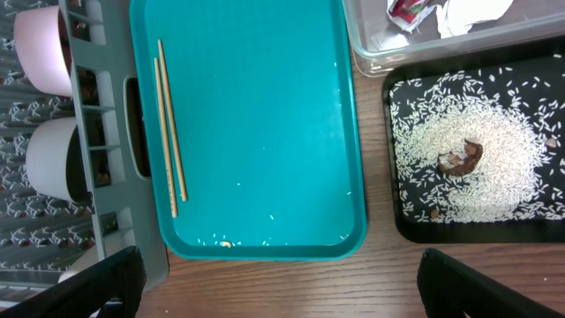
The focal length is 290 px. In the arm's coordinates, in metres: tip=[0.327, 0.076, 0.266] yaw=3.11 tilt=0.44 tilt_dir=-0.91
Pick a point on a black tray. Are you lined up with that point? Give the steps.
Black tray: pixel (536, 230)
Where the gripper would land: (344, 166)
Offset right in the picture ≈ 0.197 m
Offset up in the picture ≈ -0.058 m
Picture right, in the arm's axes = (cos(yaw), sin(yaw)) = (cos(3.11), sin(3.11)) = (-1.000, 0.032)
Picture up, in the arm's axes = (-sin(yaw), cos(yaw)) = (-0.032, -1.000)
Move = offset right × picture right + offset up × picture up = 0.197 × (-1.000, 0.032) + (-0.058) × (-0.032, -1.000) = (-0.195, 0.064) m
Goal = tip + move = (0.327, 0.076) + (-0.195, 0.064) = (0.132, 0.140) m
Distance to move = √((-0.195)² + 0.064²) = 0.205 m
Lined up (within 0.02 m)? 0.205 ≥ 0.02, so no
